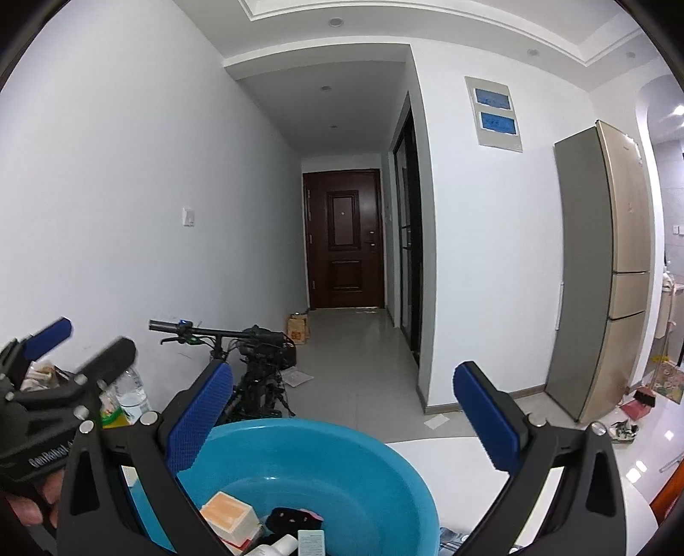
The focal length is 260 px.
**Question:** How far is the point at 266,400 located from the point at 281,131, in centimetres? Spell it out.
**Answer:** two hundred eighty-four centimetres

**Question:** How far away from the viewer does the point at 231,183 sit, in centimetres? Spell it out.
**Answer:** one hundred sixty centimetres

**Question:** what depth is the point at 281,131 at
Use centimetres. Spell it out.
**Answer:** two hundred sixty-nine centimetres

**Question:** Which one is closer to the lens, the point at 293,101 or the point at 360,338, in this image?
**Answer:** the point at 293,101

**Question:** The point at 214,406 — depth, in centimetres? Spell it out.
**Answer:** nine centimetres

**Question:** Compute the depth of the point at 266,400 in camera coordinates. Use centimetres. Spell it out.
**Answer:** one hundred thirty-seven centimetres

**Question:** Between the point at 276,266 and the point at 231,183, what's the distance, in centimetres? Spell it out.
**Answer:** one hundred eighteen centimetres

